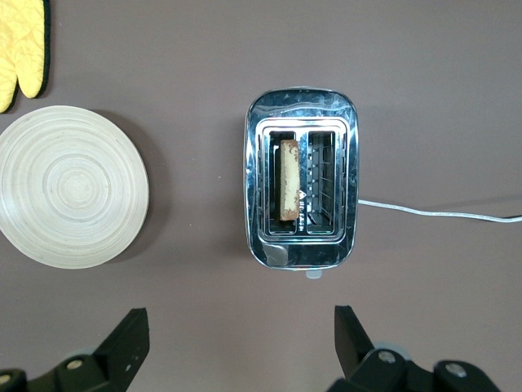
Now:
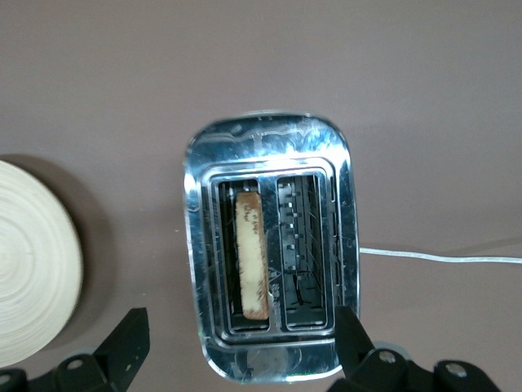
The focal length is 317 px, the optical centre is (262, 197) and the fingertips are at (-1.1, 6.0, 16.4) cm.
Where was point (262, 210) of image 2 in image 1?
[299, 149]
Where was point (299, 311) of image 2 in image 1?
[314, 226]
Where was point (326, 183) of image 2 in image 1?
[340, 137]
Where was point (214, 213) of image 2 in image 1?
[265, 151]
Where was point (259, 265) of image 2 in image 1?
[297, 180]
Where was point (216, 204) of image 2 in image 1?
[267, 146]
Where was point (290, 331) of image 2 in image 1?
[309, 235]
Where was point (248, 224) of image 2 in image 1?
[291, 155]
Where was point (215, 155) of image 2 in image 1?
[269, 113]
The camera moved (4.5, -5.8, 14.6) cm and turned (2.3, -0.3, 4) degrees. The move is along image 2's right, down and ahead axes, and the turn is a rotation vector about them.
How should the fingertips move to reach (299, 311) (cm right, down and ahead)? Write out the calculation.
Match in image 1: (314, 226)
Lens distortion: small
Without the rotation = (314, 226) rotated by (-2.3, 0.3, -4) degrees = (318, 235)
Parallax in y = 235 - 311 = -76 px
Pixels from centre = 235 - 197 = 38 px
Depth = (focal length * move down - pixels from centre * move ahead) / parallax = (317 * (-5.8) - 38 * 14.6) / (-76) = (-1838.6 - 554.8) / (-76) = -2393.4 / (-76) = 31.5 cm
Right of the camera = (x - centre x) * depth / focal length = (299 - 262) * 31.5 / 317 = 3.7 cm
Down from the camera = (y - centre y) * depth / focal length = (311 - 197) * 31.5 / 317 = 11.3 cm
From the fingertips = (right, down, depth) - fingertips = (3.7, 11.3, 31.5) - (-1.1, 6.0, 16.4) = (4.8, 5.3, 15.1) cm
Would closing now pinch that exact spot? no
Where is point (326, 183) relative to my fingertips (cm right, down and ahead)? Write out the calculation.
Match in image 1: (340, 137)
Lens distortion: small
Without the rotation = (340, 137) rotated by (-2.3, 0.3, -4) degrees = (337, 145)
Parallax in y = 145 - 183 = -38 px
Pixels from centre = 145 - 197 = -52 px
Depth = (focal length * move down - pixels from centre * move ahead) / parallax = (317 * (-5.8) - (-52) * 14.6) / (-38) = (-1838.6 - (-759.2)) / (-38) = -1079.4 / (-38) = 28.4 cm
Right of the camera = (x - centre x) * depth / focal length = (326 - 262) * 28.4 / 317 = 5.7 cm
Down from the camera = (y - centre y) * depth / focal length = (183 - 197) * 28.4 / 317 = -1.3 cm
From the fingertips = (right, down, depth) - fingertips = (5.7, -1.3, 28.4) - (-1.1, 6.0, 16.4) = (6.8, -7.3, 12.0) cm
Would closing now pinch that exact spot? no
